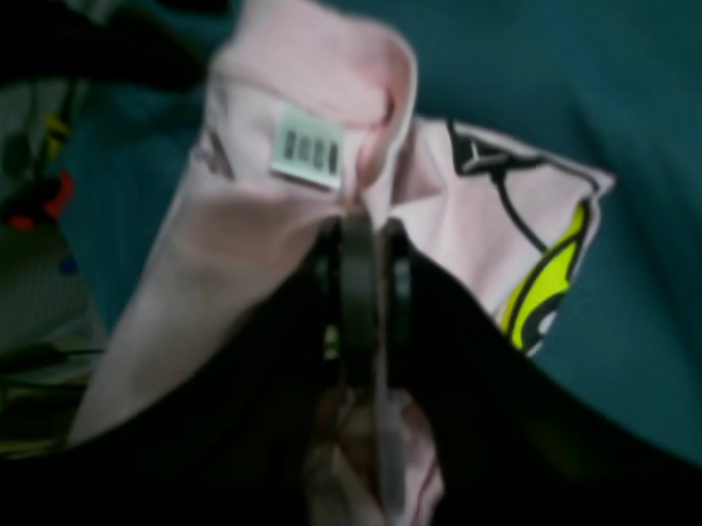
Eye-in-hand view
Checking: how far is the surface at (564, 174) from my camera right now? Use millimeters. Spell it out. One hundred thirty-one millimetres
What's the camera's distance to the surface at (365, 296)? Use millimeters. Spell it out. Ninety-two millimetres
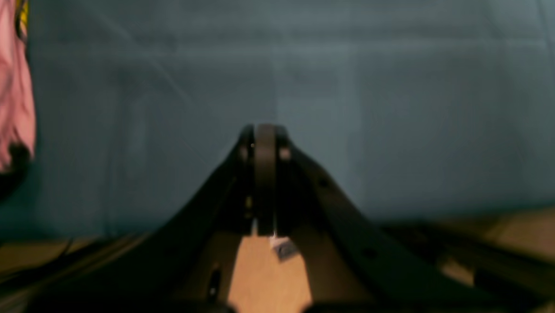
Checking: how far is the surface at (347, 120) from my camera right now? Use millimeters. Spell it out. Two hundred thirty-three millimetres
What's the camera's distance to the surface at (554, 150)? Use millimeters. Spell it out. Two hundred forty-eight millimetres
